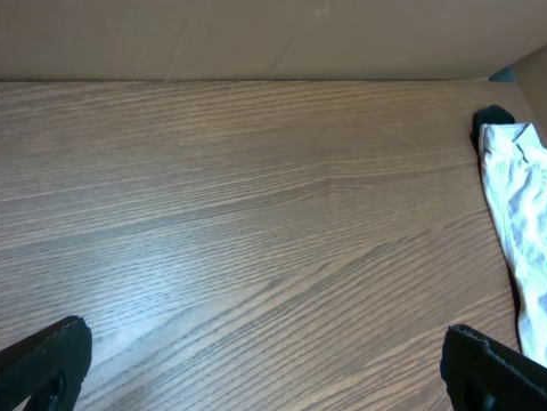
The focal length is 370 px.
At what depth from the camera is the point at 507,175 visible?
0.649 metres

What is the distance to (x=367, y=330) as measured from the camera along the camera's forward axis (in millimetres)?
432

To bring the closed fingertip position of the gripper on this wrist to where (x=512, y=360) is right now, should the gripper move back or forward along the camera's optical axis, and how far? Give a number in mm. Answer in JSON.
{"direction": "back", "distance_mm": 23}

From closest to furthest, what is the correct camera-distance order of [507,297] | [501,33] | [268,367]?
[268,367], [507,297], [501,33]

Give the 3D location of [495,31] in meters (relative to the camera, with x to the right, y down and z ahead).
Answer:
(0.360, -0.282, 0.599)

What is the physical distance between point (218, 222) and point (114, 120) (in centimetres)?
15.3

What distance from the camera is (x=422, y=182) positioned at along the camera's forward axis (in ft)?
1.890

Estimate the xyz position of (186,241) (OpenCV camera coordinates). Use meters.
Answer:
(-0.089, 0.037, 0.376)

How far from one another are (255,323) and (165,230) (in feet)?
0.431

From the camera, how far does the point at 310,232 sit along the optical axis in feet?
1.468

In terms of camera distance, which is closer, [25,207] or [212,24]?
[25,207]

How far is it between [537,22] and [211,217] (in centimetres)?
64.6

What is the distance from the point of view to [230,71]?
1.517 ft

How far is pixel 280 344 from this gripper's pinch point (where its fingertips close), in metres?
0.305

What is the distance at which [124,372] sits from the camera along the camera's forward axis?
12.18 inches

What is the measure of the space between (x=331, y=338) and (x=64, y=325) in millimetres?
362

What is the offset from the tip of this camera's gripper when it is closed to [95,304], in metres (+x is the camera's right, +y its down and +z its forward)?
(-0.153, 0.052, 0.223)

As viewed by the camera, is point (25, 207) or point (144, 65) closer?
point (25, 207)

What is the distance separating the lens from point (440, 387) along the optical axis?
448 mm

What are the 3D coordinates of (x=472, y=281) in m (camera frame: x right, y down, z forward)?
(0.293, 0.112, 0.544)

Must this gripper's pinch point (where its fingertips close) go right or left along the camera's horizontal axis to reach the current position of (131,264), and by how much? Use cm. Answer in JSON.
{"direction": "left", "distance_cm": 13.1}

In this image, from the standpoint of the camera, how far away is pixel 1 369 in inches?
2.54

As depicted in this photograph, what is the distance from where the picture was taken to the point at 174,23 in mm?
350

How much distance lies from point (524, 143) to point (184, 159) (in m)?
0.646

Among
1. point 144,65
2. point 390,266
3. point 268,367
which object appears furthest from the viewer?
point 390,266

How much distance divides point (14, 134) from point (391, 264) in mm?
446

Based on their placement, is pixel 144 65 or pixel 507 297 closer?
pixel 144 65
